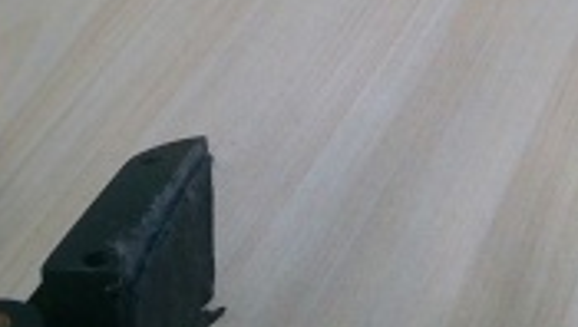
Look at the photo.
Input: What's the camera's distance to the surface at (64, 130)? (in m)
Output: approx. 0.177 meters
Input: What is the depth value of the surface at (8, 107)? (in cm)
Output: approx. 18.2 centimeters
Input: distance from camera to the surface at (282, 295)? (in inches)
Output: approx. 5.8 inches
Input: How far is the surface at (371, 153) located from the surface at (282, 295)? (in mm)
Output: approx. 39 millimeters
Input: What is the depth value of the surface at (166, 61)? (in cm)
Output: approx. 18.5 centimeters
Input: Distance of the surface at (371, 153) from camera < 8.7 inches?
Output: yes
